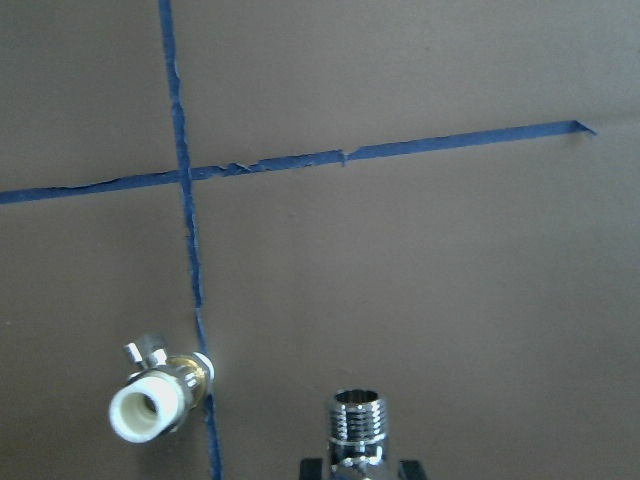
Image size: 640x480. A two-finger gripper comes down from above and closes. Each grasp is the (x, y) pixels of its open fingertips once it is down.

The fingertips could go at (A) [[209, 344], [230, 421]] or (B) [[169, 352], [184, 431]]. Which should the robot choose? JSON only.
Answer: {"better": "B", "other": "misses"}

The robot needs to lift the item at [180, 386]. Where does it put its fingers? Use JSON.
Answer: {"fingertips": [[102, 408], [218, 369]]}

